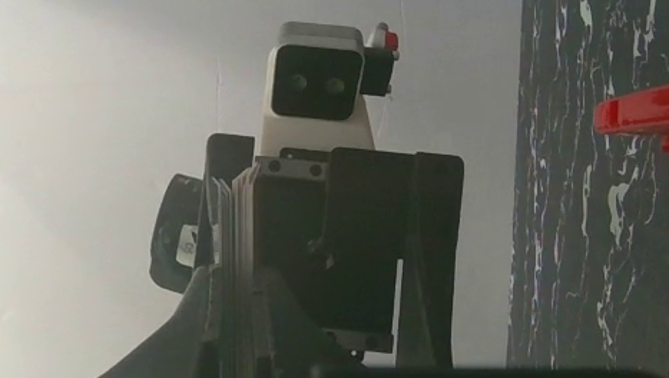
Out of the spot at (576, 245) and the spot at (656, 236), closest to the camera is the spot at (656, 236).
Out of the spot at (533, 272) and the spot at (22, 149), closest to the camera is the spot at (533, 272).
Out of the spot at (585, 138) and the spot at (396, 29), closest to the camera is the spot at (585, 138).
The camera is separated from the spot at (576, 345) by 19.2 in.
